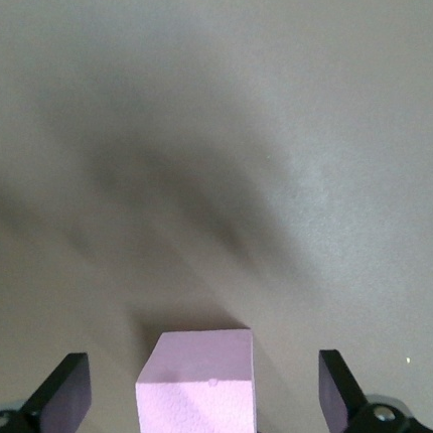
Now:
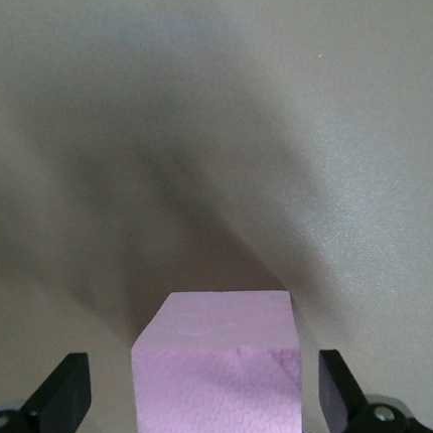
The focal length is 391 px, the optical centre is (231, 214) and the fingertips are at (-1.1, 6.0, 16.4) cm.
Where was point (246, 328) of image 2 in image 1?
[216, 364]
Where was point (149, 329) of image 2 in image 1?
[148, 365]
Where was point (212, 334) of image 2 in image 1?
[192, 369]
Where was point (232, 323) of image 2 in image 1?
[206, 360]
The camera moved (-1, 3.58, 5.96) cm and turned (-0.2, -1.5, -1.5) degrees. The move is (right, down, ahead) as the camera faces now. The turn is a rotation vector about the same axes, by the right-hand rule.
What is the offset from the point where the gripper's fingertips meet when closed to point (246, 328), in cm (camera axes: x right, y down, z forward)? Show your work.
In image 1: (216, 364)
Lens distortion: small
With the camera's turn undone = (216, 364) rotated by (0.2, 1.5, 1.5) degrees = (222, 362)
Parallax in y = 362 − 328 = 34 px
Pixels from centre = 362 − 214 = 148 px
Depth = (focal length × move down − pixels from centre × move ahead) ÷ parallax = (391 × 3.58 − 148 × 5.96) ÷ 34 = (1399.78 − 882.08) ÷ 34 = 517.7 ÷ 34 = 15.2 cm
Right of the camera = (x − centre x) × depth ÷ focal length = (246 − 231) × 15.2 ÷ 391 = 0.6 cm
Down from the camera = (y − centre y) × depth ÷ focal length = (328 − 214) × 15.2 ÷ 391 = 4.4 cm
Offset = (right, down, depth) − fingertips = (0.6, 4.4, 15.2) − (-1.1, 6.0, 16.4) = (1.7, -1.6, -1.2) cm
Would closing now pinch that exact spot? maybe
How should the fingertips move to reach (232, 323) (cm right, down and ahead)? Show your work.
In image 1: (206, 360)
Lens distortion: small
With the camera's turn undone = (206, 360) rotated by (0.2, 1.5, 1.5) degrees = (213, 358)
Parallax in y = 358 − 323 = 35 px
Pixels from centre = 358 − 214 = 144 px
Depth = (focal length × move down − pixels from centre × move ahead) ÷ parallax = (391 × 3.58 − 144 × 5.96) ÷ 35 = (1399.78 − 858.24) ÷ 35 = 541.54 ÷ 35 = 15.5 cm
Right of the camera = (x − centre x) × depth ÷ focal length = (232 − 231) × 15.5 ÷ 391 = 0.0 cm
Down from the camera = (y − centre y) × depth ÷ focal length = (323 − 214) × 15.5 ÷ 391 = 4.3 cm
Offset = (right, down, depth) − fingertips = (0.0, 4.3, 15.5) − (-1.1, 6.0, 16.4) = (1.1, -1.7, -0.9) cm
Would closing now pinch that exact spot? maybe
